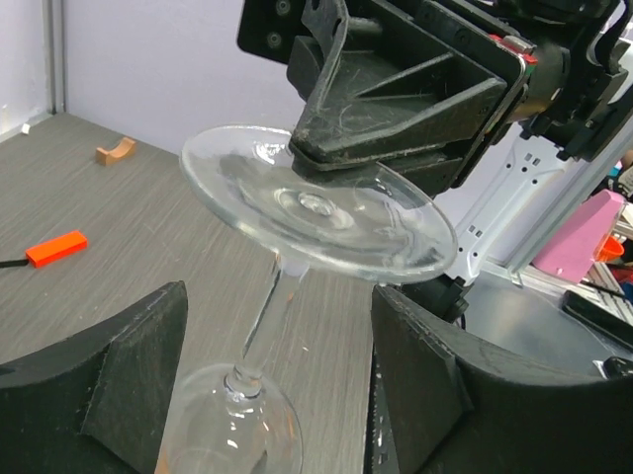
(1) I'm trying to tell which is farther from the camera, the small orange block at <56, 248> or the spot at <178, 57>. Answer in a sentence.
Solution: In this photo, of the small orange block at <56, 248> and the spot at <178, 57>, the more distant one is the spot at <178, 57>.
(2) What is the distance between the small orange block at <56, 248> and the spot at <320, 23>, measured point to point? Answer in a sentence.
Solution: The small orange block at <56, 248> and the spot at <320, 23> sit about 0.530 meters from each other.
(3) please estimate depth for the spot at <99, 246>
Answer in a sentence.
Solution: The camera is separated from the spot at <99, 246> by 0.603 meters.
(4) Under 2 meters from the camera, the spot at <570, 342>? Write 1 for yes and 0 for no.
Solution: 1
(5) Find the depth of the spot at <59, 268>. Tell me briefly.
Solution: The depth of the spot at <59, 268> is 0.551 meters.
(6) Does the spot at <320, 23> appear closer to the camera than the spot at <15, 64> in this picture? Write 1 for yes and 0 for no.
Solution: 1
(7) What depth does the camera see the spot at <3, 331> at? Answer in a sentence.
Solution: The z-distance from the camera to the spot at <3, 331> is 0.458 meters.
